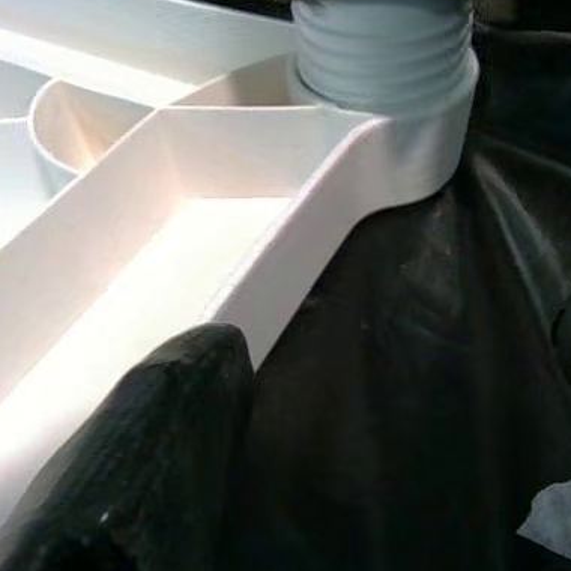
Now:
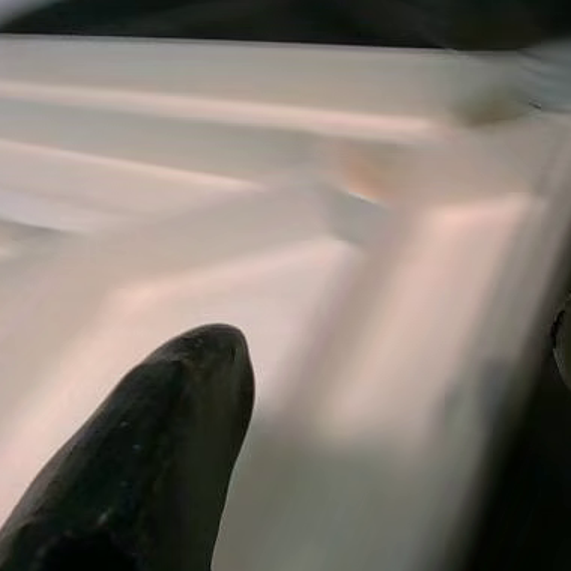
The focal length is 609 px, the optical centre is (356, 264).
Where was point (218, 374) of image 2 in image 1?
on the gripper
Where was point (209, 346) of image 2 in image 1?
on the gripper
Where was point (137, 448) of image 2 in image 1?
on the gripper
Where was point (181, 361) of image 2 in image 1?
on the gripper
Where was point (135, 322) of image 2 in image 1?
out of view
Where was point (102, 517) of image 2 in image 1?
on the gripper
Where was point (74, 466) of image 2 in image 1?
on the gripper
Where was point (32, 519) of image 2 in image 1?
on the gripper
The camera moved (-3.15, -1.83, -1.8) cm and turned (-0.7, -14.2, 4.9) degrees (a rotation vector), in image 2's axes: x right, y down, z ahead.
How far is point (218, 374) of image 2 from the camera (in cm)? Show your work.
In image 1: it moves with the camera, so can't triangulate
Depth by eye ≈ 8.5 cm
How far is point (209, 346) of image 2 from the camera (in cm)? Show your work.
In image 1: it moves with the camera, so can't triangulate
Depth by eye ≈ 8.6 cm
